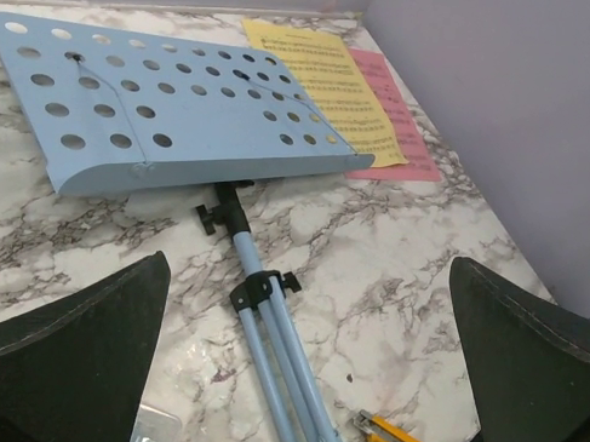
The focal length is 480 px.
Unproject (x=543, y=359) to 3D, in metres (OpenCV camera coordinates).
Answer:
(0.045, 0.025, 0.084)

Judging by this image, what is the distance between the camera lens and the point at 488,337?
113 mm

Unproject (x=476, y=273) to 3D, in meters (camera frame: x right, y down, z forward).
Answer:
(0.048, 0.014, 0.123)

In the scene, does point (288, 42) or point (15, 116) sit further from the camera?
point (288, 42)

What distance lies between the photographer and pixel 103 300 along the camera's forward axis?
111 mm

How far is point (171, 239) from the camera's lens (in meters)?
0.518

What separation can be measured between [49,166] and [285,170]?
0.236m

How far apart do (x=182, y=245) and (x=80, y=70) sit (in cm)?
20.8

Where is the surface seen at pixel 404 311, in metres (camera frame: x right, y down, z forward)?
(0.143, 0.119, 0.617)

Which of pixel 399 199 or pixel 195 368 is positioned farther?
pixel 399 199

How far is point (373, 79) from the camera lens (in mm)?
862

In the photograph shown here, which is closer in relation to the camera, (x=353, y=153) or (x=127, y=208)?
(x=127, y=208)

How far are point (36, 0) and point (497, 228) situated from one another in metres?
0.761

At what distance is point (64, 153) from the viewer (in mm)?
416

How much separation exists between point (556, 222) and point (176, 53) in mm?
673

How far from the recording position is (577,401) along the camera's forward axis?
72mm

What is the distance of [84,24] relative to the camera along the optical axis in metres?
0.561

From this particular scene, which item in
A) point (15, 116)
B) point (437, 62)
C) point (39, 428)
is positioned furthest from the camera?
point (437, 62)

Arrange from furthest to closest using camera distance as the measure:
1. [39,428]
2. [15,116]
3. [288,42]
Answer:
[288,42] > [15,116] > [39,428]

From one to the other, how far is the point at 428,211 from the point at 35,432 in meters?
0.707

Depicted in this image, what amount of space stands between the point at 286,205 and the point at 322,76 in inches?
11.36

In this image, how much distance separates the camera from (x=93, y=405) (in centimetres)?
10.7

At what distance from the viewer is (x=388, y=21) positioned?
0.945 m
